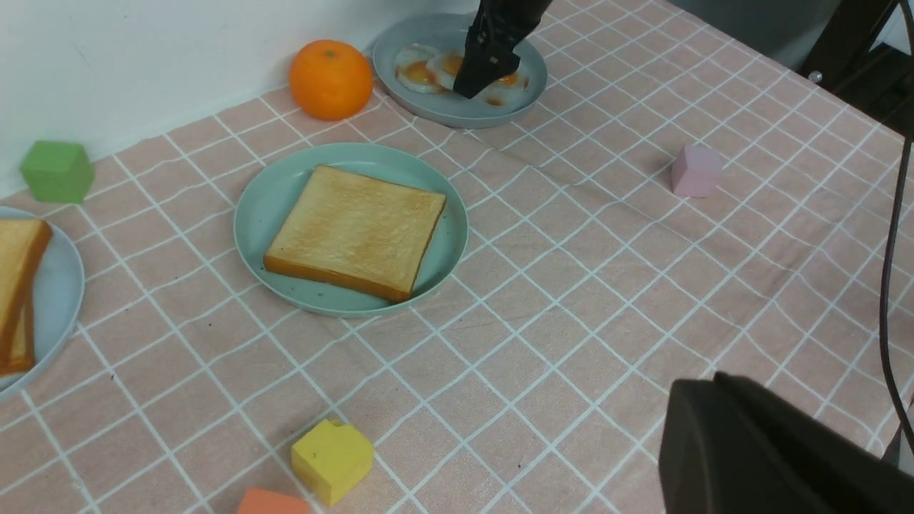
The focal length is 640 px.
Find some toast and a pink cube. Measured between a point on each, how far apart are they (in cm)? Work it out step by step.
Toast: pixel (353, 238), depth ≈ 52.8 cm
Pink cube: pixel (696, 172), depth ≈ 63.6 cm
Offset in the image plane ≈ 32.6 cm
Depth offset = 63.6 - 52.8 = 10.8 cm
Total distance = √(offset in the image plane² + depth offset²) = √(32.6² + 10.8²) = 34.3 cm
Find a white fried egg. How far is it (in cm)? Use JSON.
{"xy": [410, 70], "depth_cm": 70.4}
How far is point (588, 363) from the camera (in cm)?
51.3
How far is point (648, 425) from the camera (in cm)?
48.2
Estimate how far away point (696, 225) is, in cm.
64.3
